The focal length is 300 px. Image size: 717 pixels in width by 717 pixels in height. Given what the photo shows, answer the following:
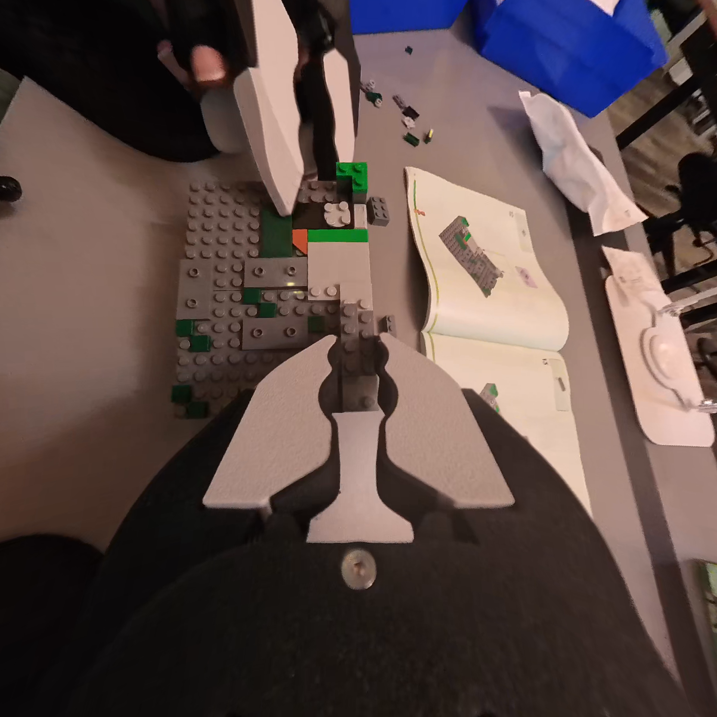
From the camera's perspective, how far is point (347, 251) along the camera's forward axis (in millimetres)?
157

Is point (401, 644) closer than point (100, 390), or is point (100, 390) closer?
point (401, 644)

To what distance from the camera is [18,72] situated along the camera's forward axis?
0.202 m

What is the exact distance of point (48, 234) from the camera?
182mm

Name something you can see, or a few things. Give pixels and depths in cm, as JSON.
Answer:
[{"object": "build", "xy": [232, 232], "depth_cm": 16.0}, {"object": "booklet", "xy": [485, 302], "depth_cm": 27.9}]

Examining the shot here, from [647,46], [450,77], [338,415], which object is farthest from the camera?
[647,46]

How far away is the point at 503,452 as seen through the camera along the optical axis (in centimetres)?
7.4

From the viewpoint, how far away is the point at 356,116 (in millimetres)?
186

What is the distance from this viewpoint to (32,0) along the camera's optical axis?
0.651ft

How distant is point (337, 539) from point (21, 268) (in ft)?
0.816

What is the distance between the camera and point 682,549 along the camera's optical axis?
1.068ft

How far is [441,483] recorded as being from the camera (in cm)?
6.7

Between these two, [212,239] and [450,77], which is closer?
[212,239]

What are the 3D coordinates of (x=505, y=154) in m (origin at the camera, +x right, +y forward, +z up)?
(0.198, 0.405, 0.275)

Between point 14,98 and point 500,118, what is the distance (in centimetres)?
51.4

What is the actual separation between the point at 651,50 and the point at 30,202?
774mm

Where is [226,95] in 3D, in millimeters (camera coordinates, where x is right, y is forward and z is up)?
(-65, 148, 130)

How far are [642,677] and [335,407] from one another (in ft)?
0.368
